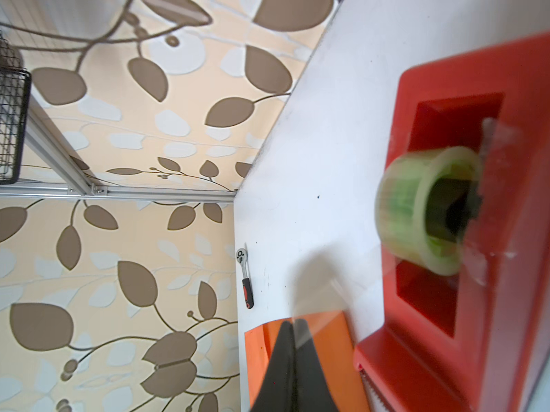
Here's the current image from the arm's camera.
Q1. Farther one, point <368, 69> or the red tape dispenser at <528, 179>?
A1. point <368, 69>

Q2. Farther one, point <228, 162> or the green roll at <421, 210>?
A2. point <228, 162>

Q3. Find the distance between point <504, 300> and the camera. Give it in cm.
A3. roughly 7.2 centimeters

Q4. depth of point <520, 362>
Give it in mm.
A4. roughly 88 millimeters

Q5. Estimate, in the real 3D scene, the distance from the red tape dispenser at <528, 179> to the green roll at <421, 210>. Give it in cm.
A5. roughly 2.8 centimeters

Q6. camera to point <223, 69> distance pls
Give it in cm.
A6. roughly 36.9 centimeters

